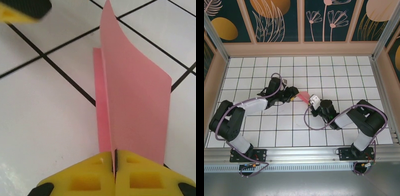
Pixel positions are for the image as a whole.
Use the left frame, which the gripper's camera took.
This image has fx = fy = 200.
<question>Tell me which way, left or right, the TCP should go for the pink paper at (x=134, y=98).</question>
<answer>Confirmed: right.</answer>
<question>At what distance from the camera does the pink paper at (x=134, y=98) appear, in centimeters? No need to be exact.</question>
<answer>16 centimeters from the camera.</answer>
